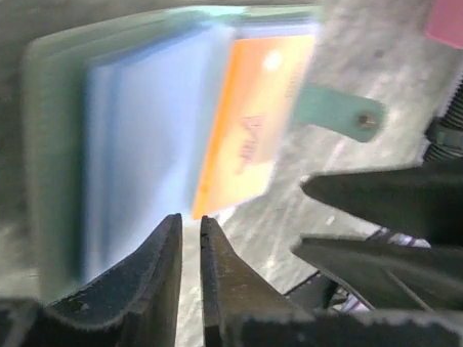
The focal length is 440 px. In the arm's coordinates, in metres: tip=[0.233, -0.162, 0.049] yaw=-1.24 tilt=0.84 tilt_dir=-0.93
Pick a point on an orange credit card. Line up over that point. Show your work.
Orange credit card: at (268, 62)
Spot straight below the gripper: (143, 191)
Gap right in the picture ≈ 0.066 m
Gap up in the picture ≈ 0.030 m
Picture right, in the arm's axes = (cos(yaw), sin(yaw)) = (cos(-1.24), sin(-1.24)) = (0.325, -0.946)
Picture up, in the arm's axes = (-sin(yaw), cos(yaw)) = (0.946, 0.325)
Move = gap right × picture right + gap up × picture up = 0.066 × (0.325, -0.946) + 0.030 × (0.946, 0.325) = (0.050, -0.053) m
Goal = tip + move = (0.233, -0.162) + (0.050, -0.053) = (0.283, -0.215) m
Length of the move = √(0.050² + (-0.053)²) = 0.073 m
Already lined up (within 0.02 m)? 0.073 ≥ 0.02, so no
